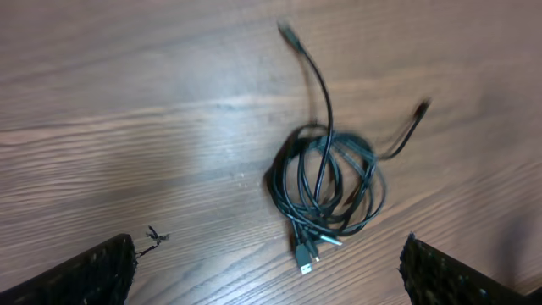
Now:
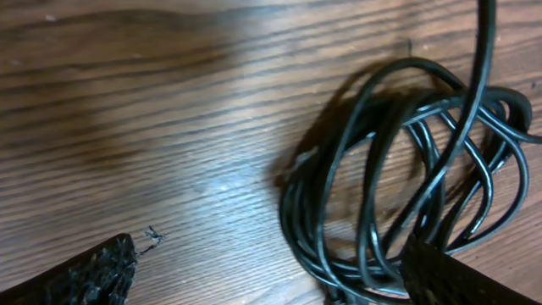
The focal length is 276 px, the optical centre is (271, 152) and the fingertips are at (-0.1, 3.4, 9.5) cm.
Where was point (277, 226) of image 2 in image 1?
[264, 201]
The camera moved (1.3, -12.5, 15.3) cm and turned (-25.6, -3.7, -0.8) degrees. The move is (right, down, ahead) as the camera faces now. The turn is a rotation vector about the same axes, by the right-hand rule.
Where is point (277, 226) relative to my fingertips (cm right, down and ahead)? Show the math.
Same point in image 1: (264, 201)
Lens distortion: small
Without the rotation = (264, 201) rotated by (25.6, 3.7, 0.8) degrees = (282, 75)
Disparity in y = 75 - 226 = -151 px
Pixels from centre = 75 - 152 = -77 px
Depth = (focal length * move down - pixels from centre * move ahead) / disparity = (276 * (-12.5) - (-77) * 15.3) / (-151) = (-3450 - (-1178.1)) / (-151) = -2271.9 / (-151) = 15.0 cm
Right of the camera = (x - centre x) * depth / focal length = (277 - 271) * 15.0 / 276 = 0.3 cm
Down from the camera = (y - centre y) * depth / focal length = (226 - 152) * 15.0 / 276 = 4.0 cm
From the fingertips = (right, down, depth) - fingertips = (0.3, 4.0, 15.0) - (-0.1, 3.4, 9.5) = (0.4, 0.6, 5.5) cm
If I closed now, would that point be between the fingertips? no
